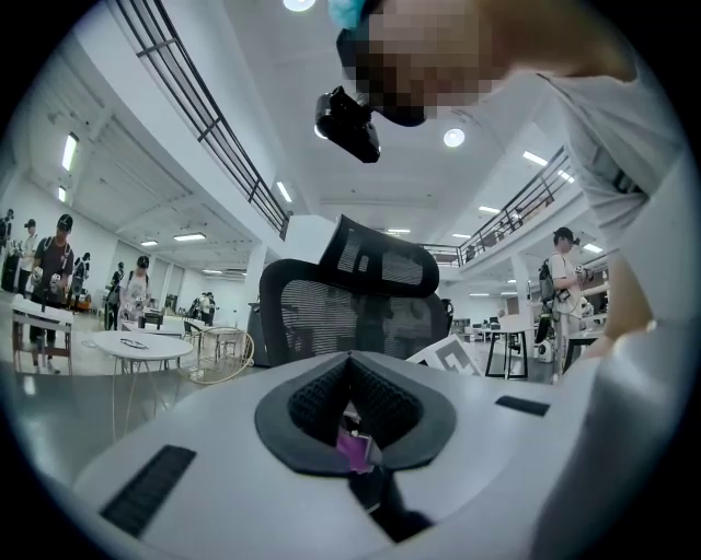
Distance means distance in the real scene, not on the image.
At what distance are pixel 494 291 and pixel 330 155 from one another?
7.040 metres

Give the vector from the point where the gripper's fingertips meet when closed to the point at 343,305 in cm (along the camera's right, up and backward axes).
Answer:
(-1.8, -0.7, -21.2)

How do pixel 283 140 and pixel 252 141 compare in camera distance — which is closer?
pixel 252 141

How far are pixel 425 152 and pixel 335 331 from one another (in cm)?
523.1

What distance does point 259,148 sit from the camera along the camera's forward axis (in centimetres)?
258.1

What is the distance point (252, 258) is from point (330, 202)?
4.091 m

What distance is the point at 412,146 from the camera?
353.5cm

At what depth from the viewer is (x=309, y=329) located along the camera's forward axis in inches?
10.65

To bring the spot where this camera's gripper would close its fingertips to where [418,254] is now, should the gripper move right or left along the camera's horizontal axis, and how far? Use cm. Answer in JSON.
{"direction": "right", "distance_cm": 17.7}

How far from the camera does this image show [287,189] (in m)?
4.605

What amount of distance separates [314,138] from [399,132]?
7.080 ft

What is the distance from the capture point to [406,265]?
400mm

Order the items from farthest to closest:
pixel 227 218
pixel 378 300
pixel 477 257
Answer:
pixel 477 257
pixel 227 218
pixel 378 300

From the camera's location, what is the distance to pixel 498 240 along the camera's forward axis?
330.4 centimetres

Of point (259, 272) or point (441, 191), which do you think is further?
point (441, 191)

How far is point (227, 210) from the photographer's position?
6.348ft

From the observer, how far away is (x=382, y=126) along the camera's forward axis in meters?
3.182

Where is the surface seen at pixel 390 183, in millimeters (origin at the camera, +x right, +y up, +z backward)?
(1350, 2973, -4832)

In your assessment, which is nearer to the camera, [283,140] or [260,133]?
[260,133]

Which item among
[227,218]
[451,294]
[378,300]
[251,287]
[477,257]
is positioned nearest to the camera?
[378,300]

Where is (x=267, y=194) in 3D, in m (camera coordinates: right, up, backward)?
(-1.729, 1.746, -3.133)

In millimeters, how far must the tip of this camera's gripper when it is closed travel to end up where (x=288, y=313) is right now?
181

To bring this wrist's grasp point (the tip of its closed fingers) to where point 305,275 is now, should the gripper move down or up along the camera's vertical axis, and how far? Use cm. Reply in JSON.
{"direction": "up", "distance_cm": 5.4}

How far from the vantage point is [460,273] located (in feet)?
15.282

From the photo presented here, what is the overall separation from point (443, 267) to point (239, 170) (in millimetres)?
5606

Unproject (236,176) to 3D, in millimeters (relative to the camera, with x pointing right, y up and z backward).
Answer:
(-1792, 1579, -2103)

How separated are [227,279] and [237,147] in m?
4.094
